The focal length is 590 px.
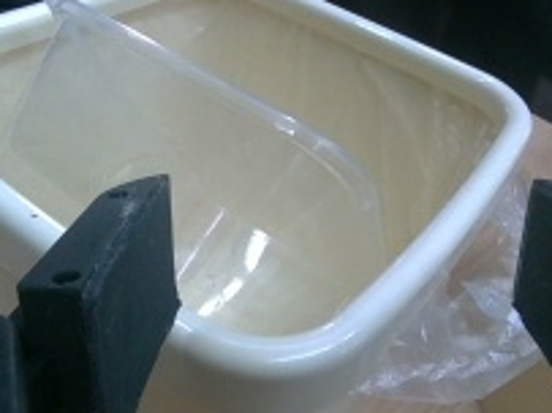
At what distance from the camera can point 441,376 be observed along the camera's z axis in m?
0.137

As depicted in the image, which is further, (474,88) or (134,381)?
(474,88)

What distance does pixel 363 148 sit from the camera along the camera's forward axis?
24.7cm

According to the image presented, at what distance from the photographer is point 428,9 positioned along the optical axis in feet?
4.665

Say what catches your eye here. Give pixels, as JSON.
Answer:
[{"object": "clear lid", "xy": [194, 194]}]

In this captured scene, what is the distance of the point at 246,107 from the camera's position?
144 mm

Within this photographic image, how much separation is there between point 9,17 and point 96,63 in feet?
0.170

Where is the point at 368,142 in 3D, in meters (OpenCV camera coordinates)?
(0.039, -0.027, 0.245)

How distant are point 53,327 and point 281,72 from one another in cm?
20.3

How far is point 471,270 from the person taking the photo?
17.7cm

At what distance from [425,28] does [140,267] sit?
4.883 ft

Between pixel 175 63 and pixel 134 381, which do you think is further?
pixel 175 63

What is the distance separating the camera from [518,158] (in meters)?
0.180

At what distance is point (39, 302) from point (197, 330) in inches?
1.95

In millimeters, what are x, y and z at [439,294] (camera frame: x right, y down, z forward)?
(45, 24, 162)

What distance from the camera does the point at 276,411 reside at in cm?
11.6

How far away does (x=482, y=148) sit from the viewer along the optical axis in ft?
0.679

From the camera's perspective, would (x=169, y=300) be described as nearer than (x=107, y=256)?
No
